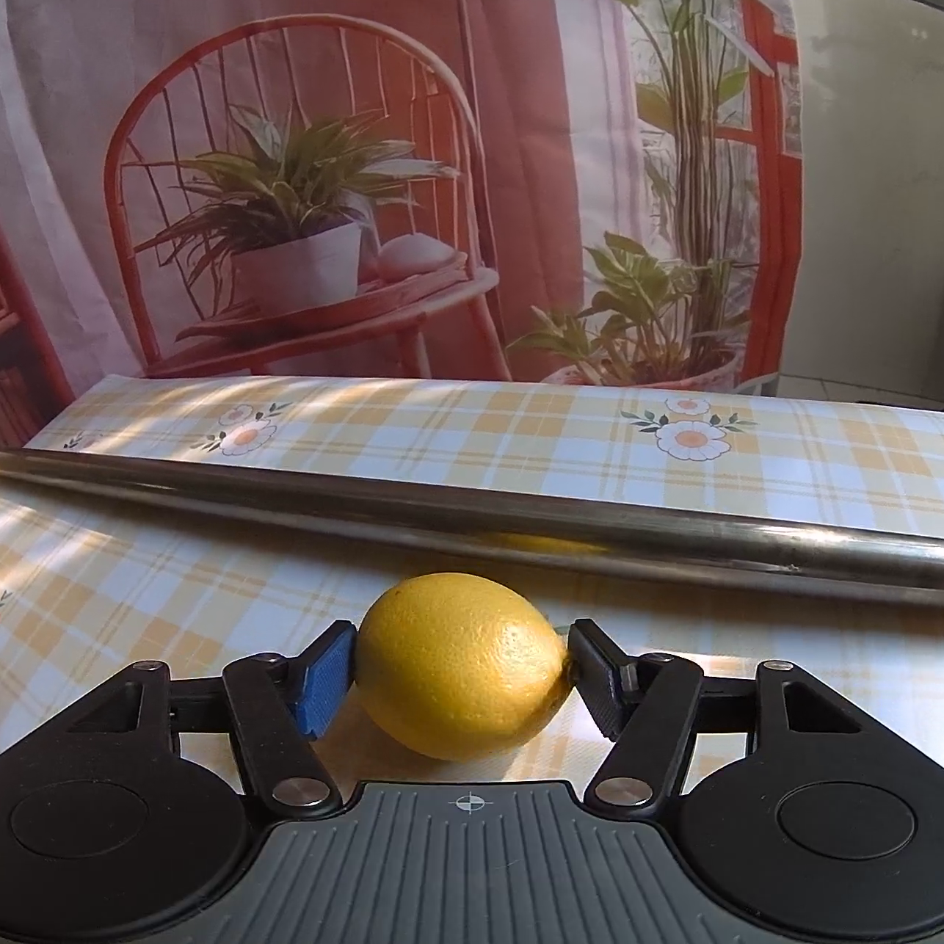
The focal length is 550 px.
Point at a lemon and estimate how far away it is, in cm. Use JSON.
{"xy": [460, 662], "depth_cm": 11.4}
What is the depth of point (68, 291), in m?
0.455
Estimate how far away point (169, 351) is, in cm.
54.7
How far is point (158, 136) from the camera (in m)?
0.390
